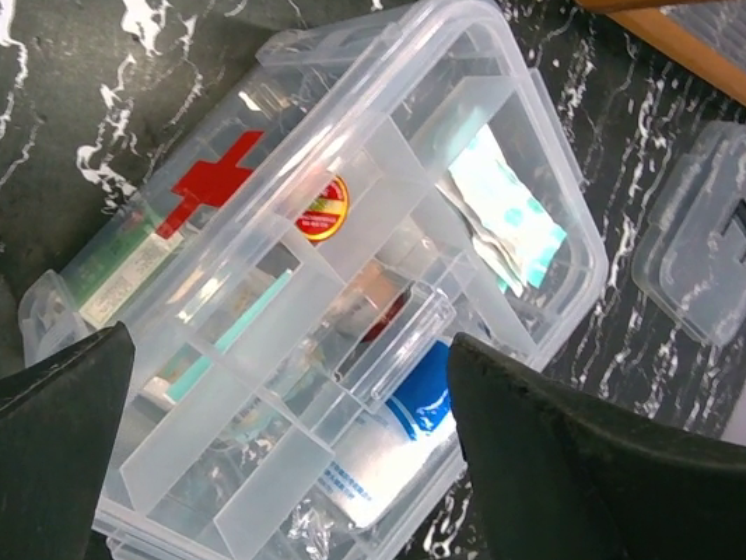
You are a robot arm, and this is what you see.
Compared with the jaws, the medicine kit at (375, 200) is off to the right.
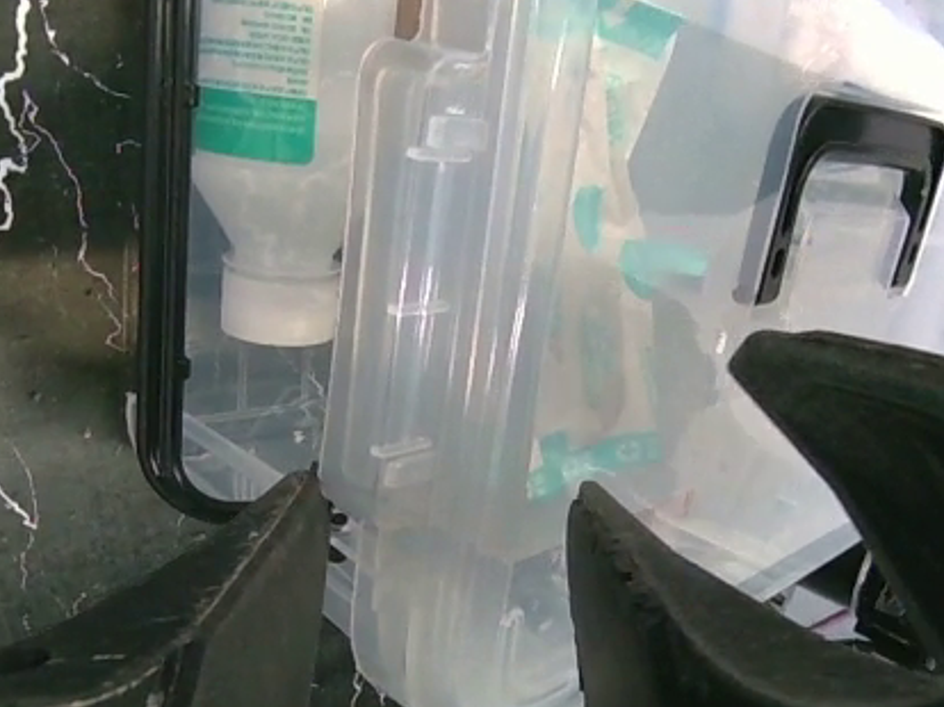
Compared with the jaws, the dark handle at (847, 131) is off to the right.
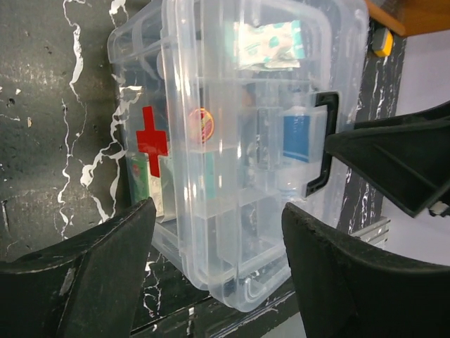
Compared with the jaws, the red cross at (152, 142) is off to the left.
